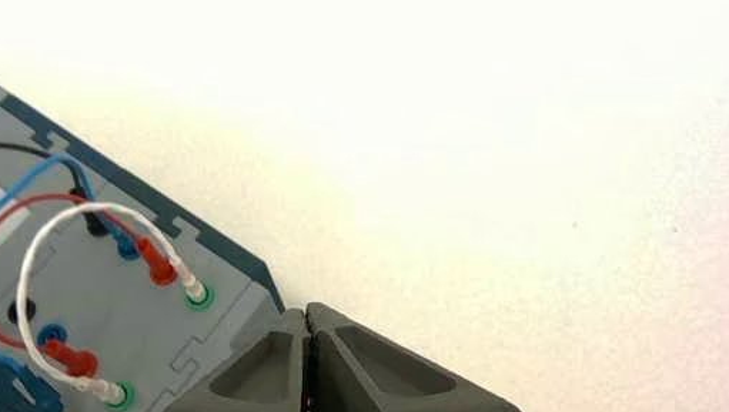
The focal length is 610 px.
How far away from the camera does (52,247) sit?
286mm

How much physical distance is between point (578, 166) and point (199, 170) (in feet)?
0.802

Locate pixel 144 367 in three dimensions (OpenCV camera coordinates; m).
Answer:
(-0.098, 0.072, 0.257)

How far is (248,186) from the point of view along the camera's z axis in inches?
15.77

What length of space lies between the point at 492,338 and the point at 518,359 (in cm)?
1.7

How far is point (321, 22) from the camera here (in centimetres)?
46.7

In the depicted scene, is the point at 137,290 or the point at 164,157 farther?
the point at 164,157

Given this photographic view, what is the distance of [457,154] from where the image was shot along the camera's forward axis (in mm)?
407

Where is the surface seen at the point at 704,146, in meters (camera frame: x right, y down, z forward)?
(0.203, -0.036, 0.403)

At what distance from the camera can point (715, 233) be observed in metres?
0.376

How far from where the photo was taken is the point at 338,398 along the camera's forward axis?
10.7cm

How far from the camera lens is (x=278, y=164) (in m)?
0.408

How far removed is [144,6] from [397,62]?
8.57 inches

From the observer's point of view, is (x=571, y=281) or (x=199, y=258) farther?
(x=571, y=281)

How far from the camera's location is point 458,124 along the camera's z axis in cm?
41.7

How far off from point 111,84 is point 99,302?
23.6 cm
